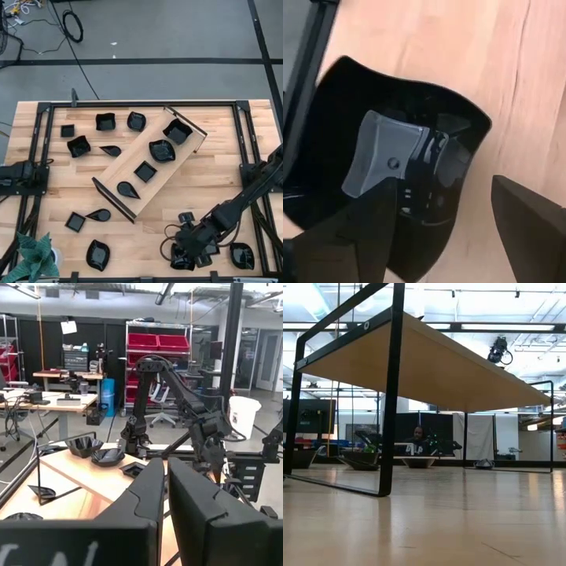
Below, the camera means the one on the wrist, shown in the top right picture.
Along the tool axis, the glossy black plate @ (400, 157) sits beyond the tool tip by 41 millimeters.
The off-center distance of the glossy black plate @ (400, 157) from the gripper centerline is 23 millimeters to the left.
